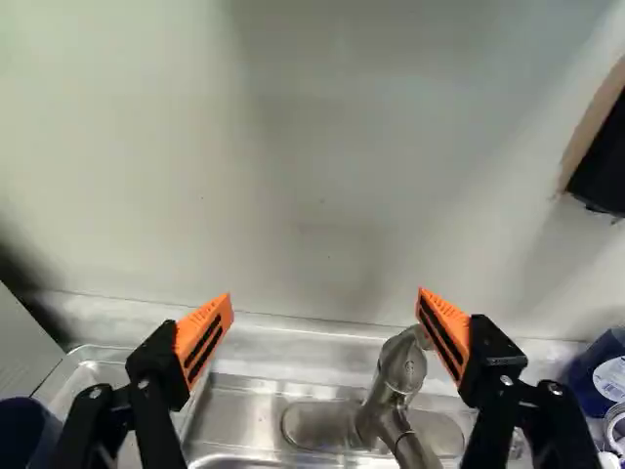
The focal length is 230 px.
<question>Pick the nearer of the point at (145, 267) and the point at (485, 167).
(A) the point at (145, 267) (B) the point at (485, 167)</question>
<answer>(B) the point at (485, 167)</answer>
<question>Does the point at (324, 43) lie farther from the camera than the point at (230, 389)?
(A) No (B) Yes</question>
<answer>(A) No</answer>
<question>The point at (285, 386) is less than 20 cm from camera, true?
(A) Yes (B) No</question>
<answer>(B) No</answer>
